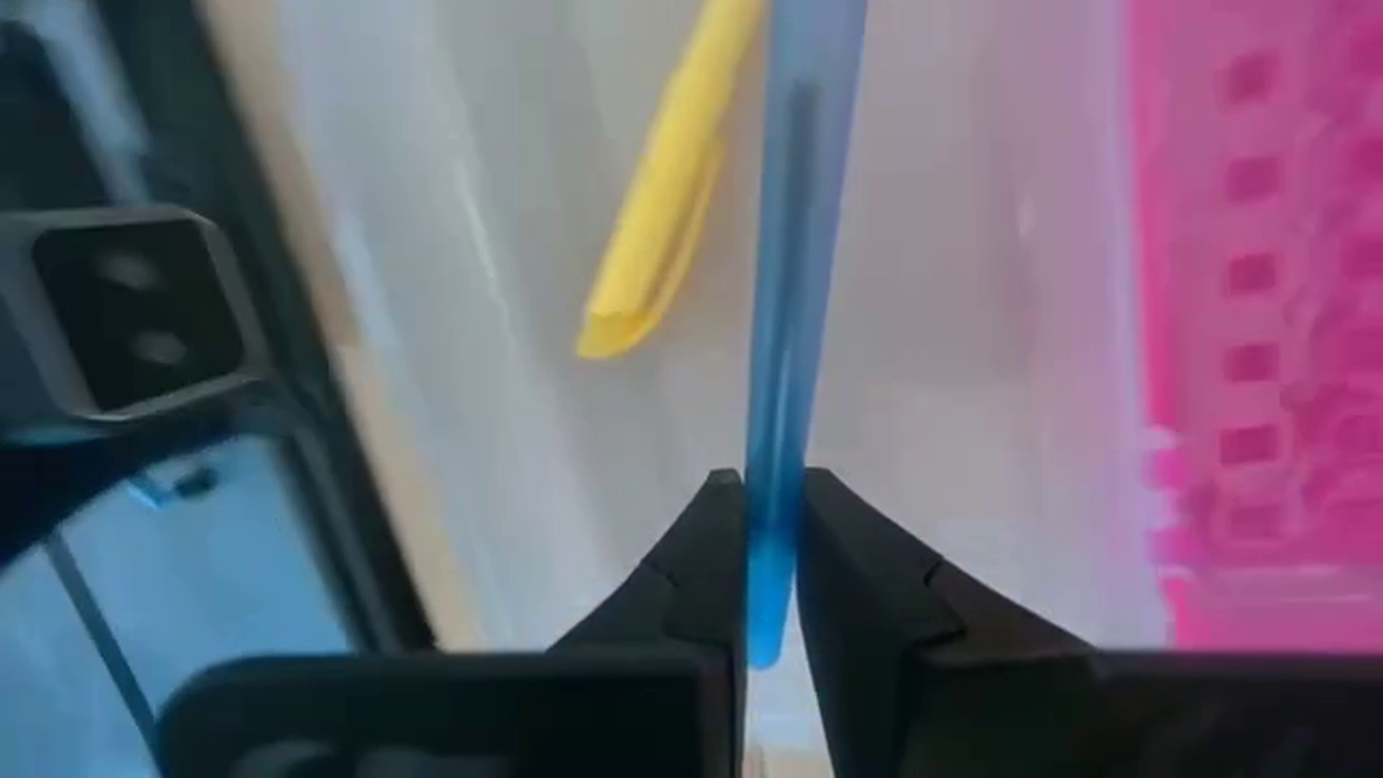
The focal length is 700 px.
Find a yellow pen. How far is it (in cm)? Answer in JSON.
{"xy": [655, 238], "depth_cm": 14.9}
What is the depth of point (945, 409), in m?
0.154
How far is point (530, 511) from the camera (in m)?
0.191
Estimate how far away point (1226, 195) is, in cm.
13.0
